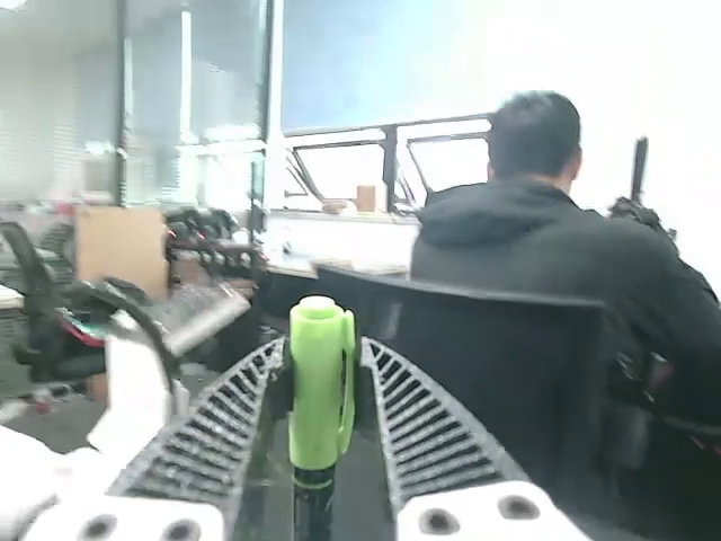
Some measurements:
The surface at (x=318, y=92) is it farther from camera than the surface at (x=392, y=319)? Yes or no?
yes

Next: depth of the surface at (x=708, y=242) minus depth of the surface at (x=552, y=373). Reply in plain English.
0.99 meters more distance.

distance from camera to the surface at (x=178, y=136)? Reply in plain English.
That's 2.86 meters.

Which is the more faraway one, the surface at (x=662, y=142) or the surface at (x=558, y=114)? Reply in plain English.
My answer is the surface at (x=662, y=142).

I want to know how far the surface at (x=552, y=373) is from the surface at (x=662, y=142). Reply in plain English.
It comes to 1.43 meters.

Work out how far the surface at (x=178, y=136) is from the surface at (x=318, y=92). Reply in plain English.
About 0.82 meters apart.

